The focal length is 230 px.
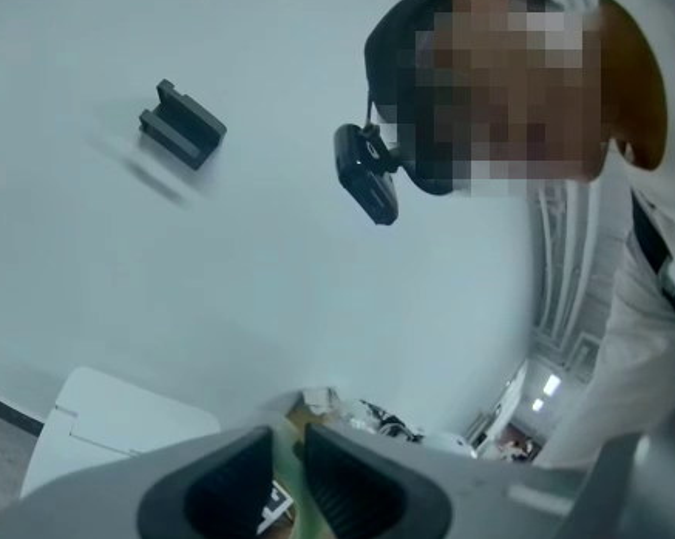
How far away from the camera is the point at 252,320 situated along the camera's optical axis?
0.630 meters

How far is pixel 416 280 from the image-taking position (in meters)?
1.016

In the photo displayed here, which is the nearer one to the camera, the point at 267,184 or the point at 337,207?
the point at 267,184

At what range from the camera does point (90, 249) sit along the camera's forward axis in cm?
35.4

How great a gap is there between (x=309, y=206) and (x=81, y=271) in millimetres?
621

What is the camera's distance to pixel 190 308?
52.2cm

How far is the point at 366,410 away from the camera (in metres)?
0.874

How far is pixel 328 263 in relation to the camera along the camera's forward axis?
2.428 ft

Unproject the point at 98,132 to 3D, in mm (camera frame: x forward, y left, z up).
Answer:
(324, 494, 343)

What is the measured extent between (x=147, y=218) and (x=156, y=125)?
20.8cm

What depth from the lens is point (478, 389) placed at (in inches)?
86.07

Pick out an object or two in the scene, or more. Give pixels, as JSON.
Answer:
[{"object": "green strip", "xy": [301, 536]}]

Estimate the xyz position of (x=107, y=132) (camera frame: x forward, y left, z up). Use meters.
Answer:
(0.337, 0.476, 0.342)

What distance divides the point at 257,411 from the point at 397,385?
0.780 meters

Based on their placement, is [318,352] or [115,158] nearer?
[115,158]

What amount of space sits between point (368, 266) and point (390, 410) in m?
0.919

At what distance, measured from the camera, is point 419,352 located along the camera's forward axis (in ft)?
3.905

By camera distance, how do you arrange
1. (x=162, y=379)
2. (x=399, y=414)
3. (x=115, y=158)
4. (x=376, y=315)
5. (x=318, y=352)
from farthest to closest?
(x=399, y=414) → (x=376, y=315) → (x=318, y=352) → (x=162, y=379) → (x=115, y=158)
